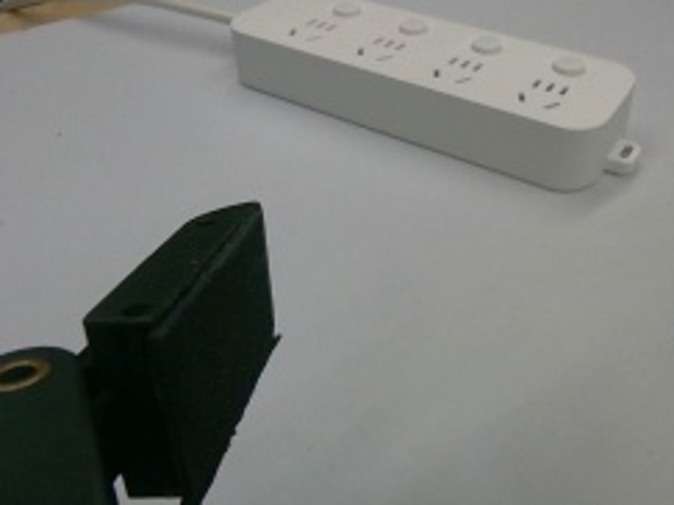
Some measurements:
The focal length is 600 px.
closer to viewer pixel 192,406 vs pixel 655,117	pixel 192,406
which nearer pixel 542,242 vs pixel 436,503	pixel 436,503
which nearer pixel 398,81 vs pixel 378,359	pixel 378,359
